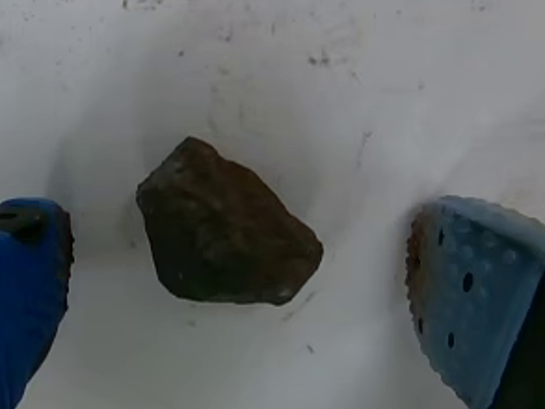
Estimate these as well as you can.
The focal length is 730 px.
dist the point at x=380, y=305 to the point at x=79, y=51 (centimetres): 6.4
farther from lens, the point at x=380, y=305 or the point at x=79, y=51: point at x=380, y=305
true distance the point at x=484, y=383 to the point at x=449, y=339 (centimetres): 1.0
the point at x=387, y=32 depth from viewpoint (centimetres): 10.8
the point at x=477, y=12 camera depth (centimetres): 10.8
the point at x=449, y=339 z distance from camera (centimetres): 12.0
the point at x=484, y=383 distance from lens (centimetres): 11.1
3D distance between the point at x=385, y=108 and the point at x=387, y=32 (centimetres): 1.1
